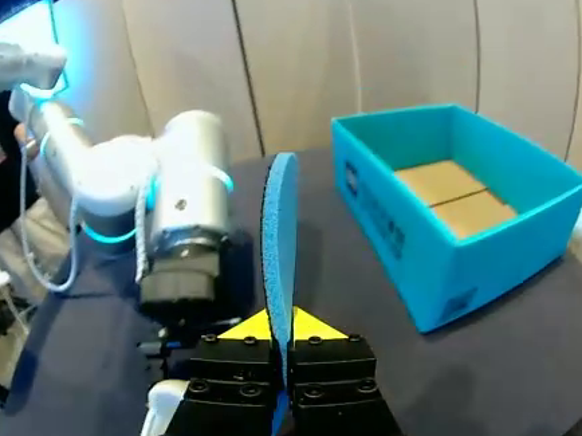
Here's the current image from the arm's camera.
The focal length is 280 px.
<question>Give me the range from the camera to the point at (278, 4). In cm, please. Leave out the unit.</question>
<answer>114.7</answer>
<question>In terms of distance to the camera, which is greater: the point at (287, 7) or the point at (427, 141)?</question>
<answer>point at (287, 7)</answer>
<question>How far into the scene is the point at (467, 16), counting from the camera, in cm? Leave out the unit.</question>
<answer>110.0</answer>
